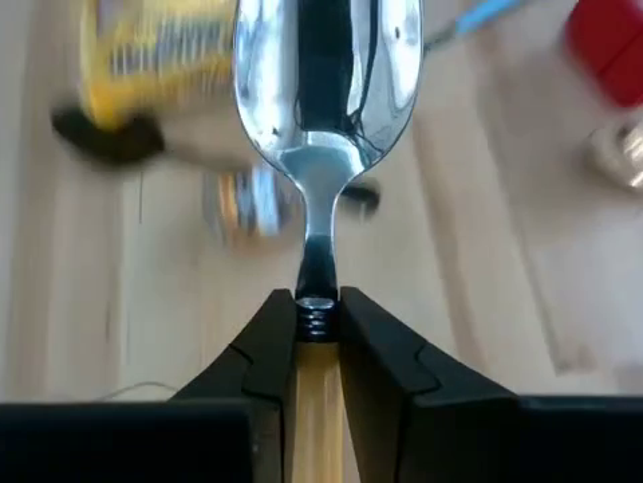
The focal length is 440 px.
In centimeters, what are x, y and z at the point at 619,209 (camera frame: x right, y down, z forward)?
(15.6, -1.7, 24.2)

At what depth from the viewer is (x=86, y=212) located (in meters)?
0.255

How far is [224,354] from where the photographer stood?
7.1 cm

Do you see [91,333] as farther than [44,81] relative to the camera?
No

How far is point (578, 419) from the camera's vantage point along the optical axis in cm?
3.7

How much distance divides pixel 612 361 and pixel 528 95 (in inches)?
5.94

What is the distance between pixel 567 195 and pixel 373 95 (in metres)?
0.183

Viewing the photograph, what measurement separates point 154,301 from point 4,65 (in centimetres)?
22.0

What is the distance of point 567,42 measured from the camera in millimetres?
267

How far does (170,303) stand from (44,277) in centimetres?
8.1

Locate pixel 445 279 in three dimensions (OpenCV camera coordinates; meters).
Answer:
(0.064, 0.020, 0.234)

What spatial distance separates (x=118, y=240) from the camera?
0.248 m

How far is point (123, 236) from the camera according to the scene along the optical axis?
0.817 ft

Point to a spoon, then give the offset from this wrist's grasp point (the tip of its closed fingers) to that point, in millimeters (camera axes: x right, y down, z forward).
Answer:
(324, 81), offset (0, -56, -6)

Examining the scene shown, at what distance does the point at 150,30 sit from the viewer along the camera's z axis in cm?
23.5

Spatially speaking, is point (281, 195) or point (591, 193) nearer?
point (281, 195)

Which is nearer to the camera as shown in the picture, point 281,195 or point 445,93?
point 281,195

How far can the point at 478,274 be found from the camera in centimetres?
23.4
